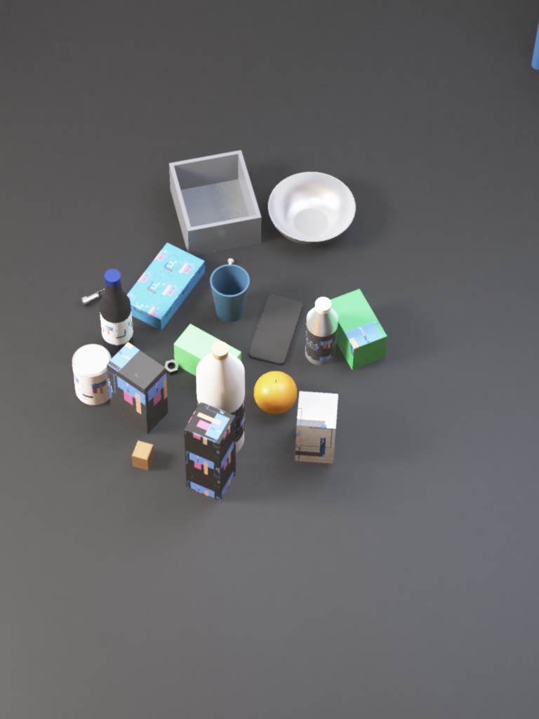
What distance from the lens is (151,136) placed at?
14.642 feet

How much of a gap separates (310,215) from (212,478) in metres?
0.696

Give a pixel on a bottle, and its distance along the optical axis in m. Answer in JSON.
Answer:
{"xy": [115, 314], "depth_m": 4.041}

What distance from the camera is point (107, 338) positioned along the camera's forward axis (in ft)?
13.516

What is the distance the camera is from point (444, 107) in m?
4.516

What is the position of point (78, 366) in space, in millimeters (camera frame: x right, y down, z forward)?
(-363, 14, 4013)

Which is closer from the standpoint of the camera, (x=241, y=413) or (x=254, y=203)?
(x=241, y=413)

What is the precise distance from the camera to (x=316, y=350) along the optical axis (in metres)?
4.110

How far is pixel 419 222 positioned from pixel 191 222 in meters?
0.467

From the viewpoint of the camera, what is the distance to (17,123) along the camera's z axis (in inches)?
176.32

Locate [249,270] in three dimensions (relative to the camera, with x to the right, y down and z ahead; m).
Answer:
(-0.040, -0.179, 4.276)

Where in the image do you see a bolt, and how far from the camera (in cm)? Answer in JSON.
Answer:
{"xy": [92, 298], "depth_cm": 421.7}

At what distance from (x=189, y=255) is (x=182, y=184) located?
19.6 cm

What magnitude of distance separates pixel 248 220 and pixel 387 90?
51.6 centimetres

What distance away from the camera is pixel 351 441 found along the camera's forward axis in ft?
13.316

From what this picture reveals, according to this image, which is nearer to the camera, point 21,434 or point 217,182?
point 21,434

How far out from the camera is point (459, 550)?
393.3 centimetres

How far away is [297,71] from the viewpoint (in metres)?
4.566
